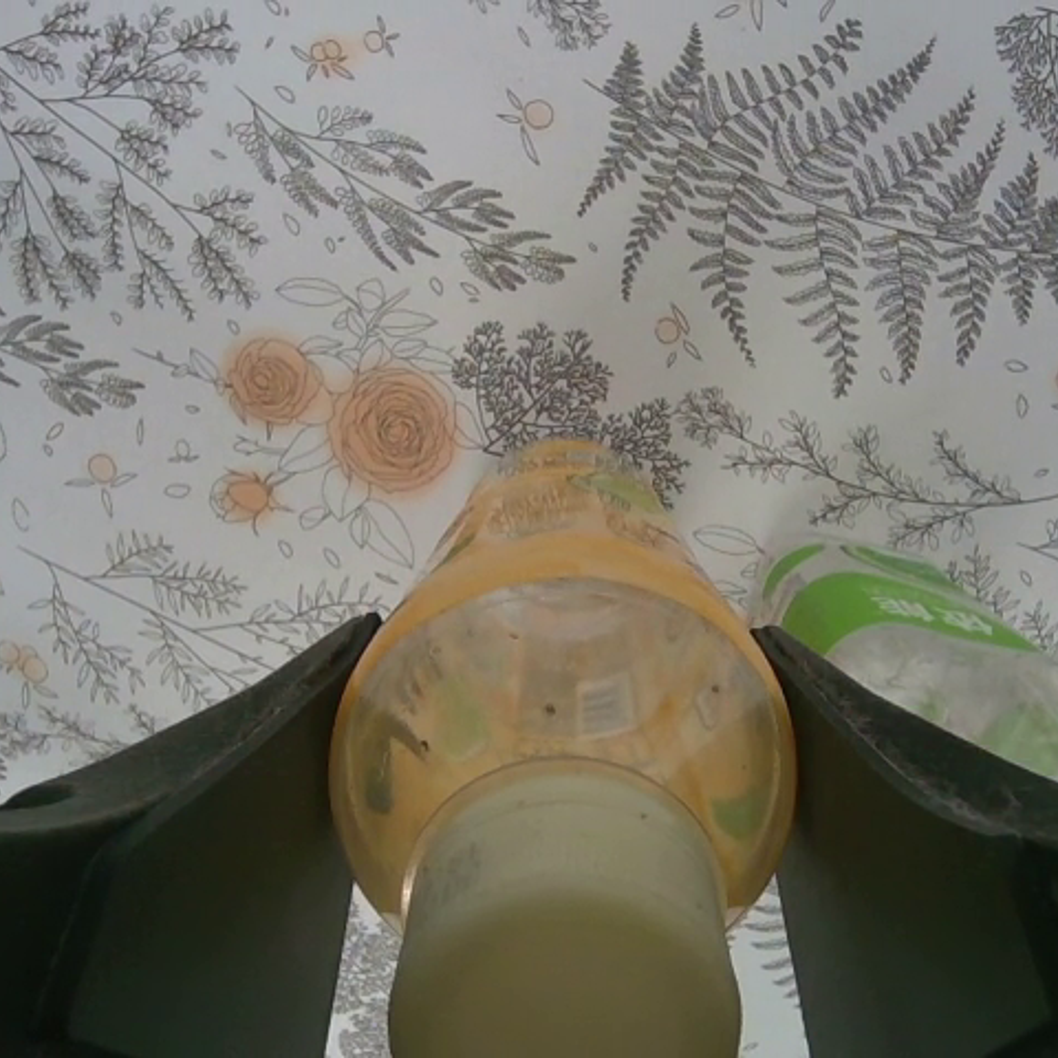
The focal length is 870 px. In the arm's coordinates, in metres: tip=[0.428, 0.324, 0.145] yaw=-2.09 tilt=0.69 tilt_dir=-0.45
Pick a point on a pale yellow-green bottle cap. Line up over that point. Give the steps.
Pale yellow-green bottle cap: pixel (567, 940)
Spot straight below the gripper: (565, 637)
Error right in the picture ≈ 0.005 m
Error up in the picture ≈ -0.009 m
Picture right, in the arm's axes = (cos(yaw), sin(yaw)) = (cos(-2.09), sin(-2.09)) = (-0.496, -0.868)
Picture up, in the arm's axes = (-sin(yaw), cos(yaw)) = (0.868, -0.496)
Move = error right · picture right + error up · picture up = 0.005 · (-0.496, -0.868) + (-0.009) · (0.868, -0.496) = (-0.010, 0.000) m
Target = tip + move = (0.428, 0.324) + (-0.010, 0.000) = (0.418, 0.324) m
Length of the move = √((-0.010)² + 0.000²) = 0.010 m
Lined up to begin with (within 0.02 m)? 0.010 < 0.02, so yes
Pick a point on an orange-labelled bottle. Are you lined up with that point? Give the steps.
Orange-labelled bottle: pixel (560, 706)
Spot straight below the gripper: (565, 637)
Error right in the picture ≈ 0.002 m
Error up in the picture ≈ 0.004 m
Picture right, in the arm's axes = (cos(yaw), sin(yaw)) = (cos(-2.09), sin(-2.09)) = (-0.496, -0.868)
Picture up, in the arm's axes = (-sin(yaw), cos(yaw)) = (0.868, -0.496)
Move = error right · picture right + error up · picture up = 0.002 · (-0.496, -0.868) + 0.004 · (0.868, -0.496) = (0.002, -0.004) m
Target = tip + move = (0.428, 0.324) + (0.002, -0.004) = (0.430, 0.320) m
Length of the move = √(0.002² + (-0.004)²) = 0.004 m
Lined up (within 0.02 m)? 0.004 < 0.02, so yes
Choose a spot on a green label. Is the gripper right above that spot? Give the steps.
Green label: pixel (858, 605)
Spot straight below the gripper: (565, 637)
Error right in the picture ≈ 0.063 m
Error up in the picture ≈ -0.008 m (measured parallel to the ground, though from here the point appears above the landing spot)
Picture right, in the arm's axes = (cos(yaw), sin(yaw)) = (cos(-2.09), sin(-2.09)) = (-0.496, -0.868)
Picture up, in the arm's axes = (-sin(yaw), cos(yaw)) = (0.868, -0.496)
Move = error right · picture right + error up · picture up = 0.063 · (-0.496, -0.868) + (-0.008) · (0.868, -0.496) = (-0.038, -0.051) m
Target = tip + move = (0.428, 0.324) + (-0.038, -0.051) = (0.390, 0.273) m
Length of the move = √((-0.038)² + (-0.051)²) = 0.064 m
Lined up (within 0.02 m)? 0.064 ≥ 0.02, so no
